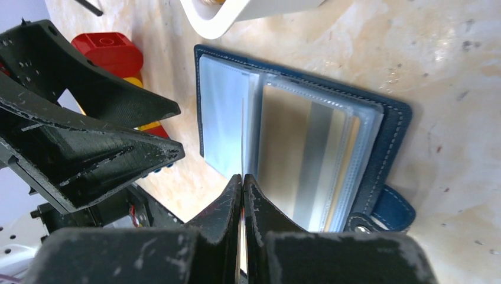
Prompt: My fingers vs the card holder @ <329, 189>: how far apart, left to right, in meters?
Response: right 0.047

